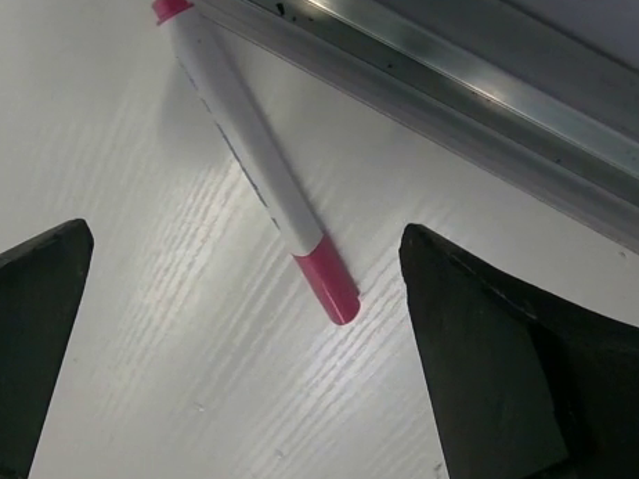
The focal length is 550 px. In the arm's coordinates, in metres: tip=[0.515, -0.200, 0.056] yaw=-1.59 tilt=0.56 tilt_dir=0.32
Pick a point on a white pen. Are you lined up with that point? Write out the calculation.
White pen: at (212, 71)
Where the gripper would land: (264, 190)
Error right in the picture ≈ -0.016 m
Error up in the picture ≈ 0.039 m
Picture right, in the arm's axes = (cos(yaw), sin(yaw)) = (cos(-1.59), sin(-1.59)) = (-0.019, -1.000)
Picture up, in the arm's axes = (-sin(yaw), cos(yaw)) = (1.000, -0.019)
Move = error right · picture right + error up · picture up = -0.016 · (-0.019, -1.000) + 0.039 · (1.000, -0.019) = (0.039, 0.015) m
New position = tip + move = (0.515, -0.200) + (0.039, 0.015) = (0.554, -0.185) m
Distance to move = √(0.039² + 0.015²) = 0.042 m
Lined up (within 0.02 m)? 0.042 ≥ 0.02, so no
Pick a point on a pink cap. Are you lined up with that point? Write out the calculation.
Pink cap: at (169, 4)
Where the gripper would land: (264, 190)
Error right in the picture ≈ -0.027 m
Error up in the picture ≈ 0.057 m
Picture right, in the arm's axes = (cos(yaw), sin(yaw)) = (cos(-1.59), sin(-1.59)) = (-0.019, -1.000)
Picture up, in the arm's axes = (-sin(yaw), cos(yaw)) = (1.000, -0.019)
Move = error right · picture right + error up · picture up = -0.027 · (-0.019, -1.000) + 0.057 · (1.000, -0.019) = (0.058, 0.026) m
New position = tip + move = (0.515, -0.200) + (0.058, 0.026) = (0.573, -0.174) m
Distance to move = √(0.058² + 0.026²) = 0.064 m
Lined up (within 0.02 m)? 0.064 ≥ 0.02, so no
